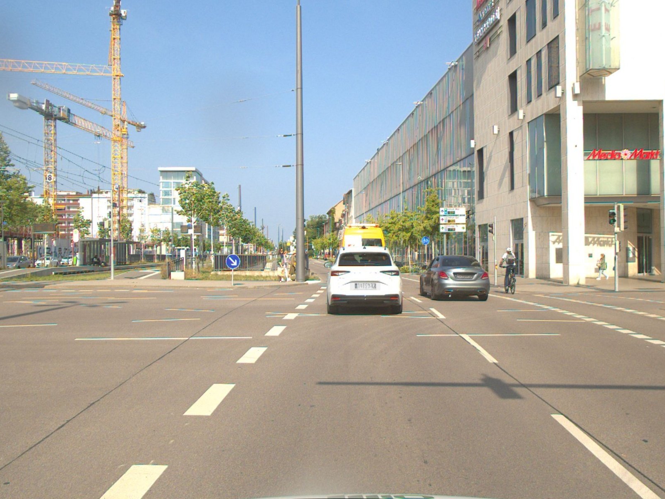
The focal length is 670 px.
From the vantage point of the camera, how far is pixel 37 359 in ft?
30.3

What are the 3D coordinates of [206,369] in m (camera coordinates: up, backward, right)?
(-1.45, -8.57, -1.60)

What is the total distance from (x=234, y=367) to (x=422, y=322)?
20.1 feet

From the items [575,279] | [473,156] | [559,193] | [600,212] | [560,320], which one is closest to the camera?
[560,320]

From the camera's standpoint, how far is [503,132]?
4488 cm

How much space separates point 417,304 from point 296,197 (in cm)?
1749

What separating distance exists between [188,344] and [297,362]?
2.63 m

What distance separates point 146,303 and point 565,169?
950 inches

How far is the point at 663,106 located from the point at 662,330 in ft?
87.0

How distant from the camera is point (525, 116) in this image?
40965mm

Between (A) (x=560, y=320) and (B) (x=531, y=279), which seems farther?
(B) (x=531, y=279)

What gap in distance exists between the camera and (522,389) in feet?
24.5

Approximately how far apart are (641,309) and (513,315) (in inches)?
155

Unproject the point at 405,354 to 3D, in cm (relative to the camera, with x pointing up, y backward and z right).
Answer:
(-145, -973, 107)

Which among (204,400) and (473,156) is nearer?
(204,400)

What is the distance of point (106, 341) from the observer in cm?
1130

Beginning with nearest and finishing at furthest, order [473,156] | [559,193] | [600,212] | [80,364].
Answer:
[80,364] → [559,193] → [600,212] → [473,156]

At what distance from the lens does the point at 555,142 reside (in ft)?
126

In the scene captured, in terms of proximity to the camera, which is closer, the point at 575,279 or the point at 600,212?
the point at 575,279

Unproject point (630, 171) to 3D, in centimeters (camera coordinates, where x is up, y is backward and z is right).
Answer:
(431, -3827, 1715)

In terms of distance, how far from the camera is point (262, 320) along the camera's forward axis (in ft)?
47.6

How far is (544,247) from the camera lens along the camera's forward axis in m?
40.7

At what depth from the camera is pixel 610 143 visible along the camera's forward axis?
38344mm
